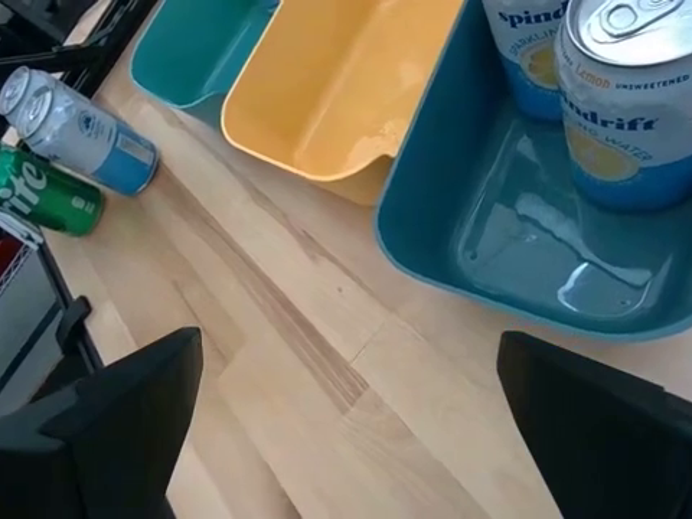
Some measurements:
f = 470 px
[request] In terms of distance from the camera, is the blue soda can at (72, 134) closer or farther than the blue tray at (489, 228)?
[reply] farther
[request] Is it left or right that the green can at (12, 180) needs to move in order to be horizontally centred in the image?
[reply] right
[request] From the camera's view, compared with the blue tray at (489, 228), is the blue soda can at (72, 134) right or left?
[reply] left
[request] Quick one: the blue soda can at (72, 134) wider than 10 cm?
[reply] no
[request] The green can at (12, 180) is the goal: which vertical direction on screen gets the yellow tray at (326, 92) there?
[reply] down
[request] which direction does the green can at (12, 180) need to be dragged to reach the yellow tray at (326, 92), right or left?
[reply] right
